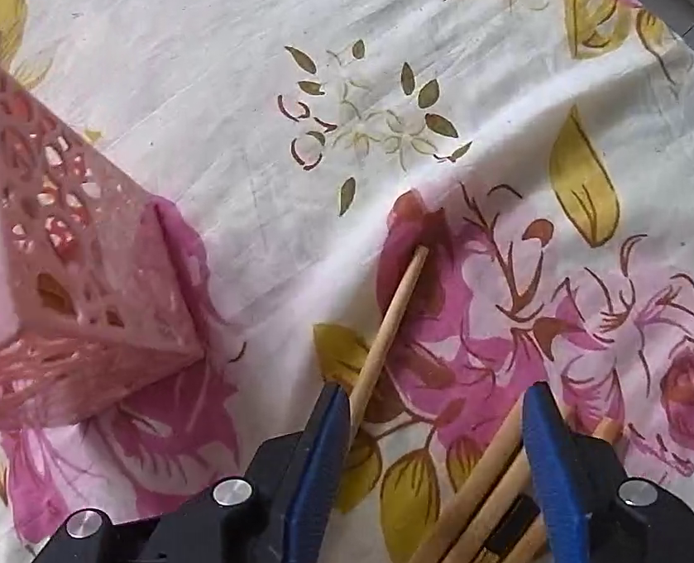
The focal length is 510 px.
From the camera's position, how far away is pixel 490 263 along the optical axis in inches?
6.55

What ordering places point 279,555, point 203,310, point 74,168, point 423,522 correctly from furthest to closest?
point 203,310
point 423,522
point 74,168
point 279,555

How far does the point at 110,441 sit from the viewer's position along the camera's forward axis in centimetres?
17.2

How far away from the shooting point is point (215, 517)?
75mm

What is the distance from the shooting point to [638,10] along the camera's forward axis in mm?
177

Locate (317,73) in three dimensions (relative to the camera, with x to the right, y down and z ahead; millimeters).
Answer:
(-14, -81, 189)

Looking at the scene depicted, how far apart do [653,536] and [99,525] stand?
8.9 cm

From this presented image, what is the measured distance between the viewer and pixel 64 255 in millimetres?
105

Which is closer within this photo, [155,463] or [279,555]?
[279,555]

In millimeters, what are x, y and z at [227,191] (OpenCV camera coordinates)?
(-45, -33, 184)

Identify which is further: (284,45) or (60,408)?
(284,45)

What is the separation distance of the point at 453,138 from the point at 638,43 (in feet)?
0.31

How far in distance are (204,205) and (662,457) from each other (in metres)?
0.19

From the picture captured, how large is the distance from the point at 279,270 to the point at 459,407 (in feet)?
0.25

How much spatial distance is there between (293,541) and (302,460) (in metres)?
0.02

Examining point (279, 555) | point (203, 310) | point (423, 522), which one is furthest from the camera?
point (203, 310)

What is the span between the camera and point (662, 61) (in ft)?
0.55

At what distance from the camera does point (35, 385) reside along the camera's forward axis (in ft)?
0.37

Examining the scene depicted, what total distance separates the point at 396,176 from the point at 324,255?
0.04 m

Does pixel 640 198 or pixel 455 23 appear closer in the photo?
pixel 640 198

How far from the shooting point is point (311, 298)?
170mm

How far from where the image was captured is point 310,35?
0.19m

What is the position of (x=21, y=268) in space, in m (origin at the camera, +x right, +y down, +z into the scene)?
(-0.063, -0.002, 0.084)
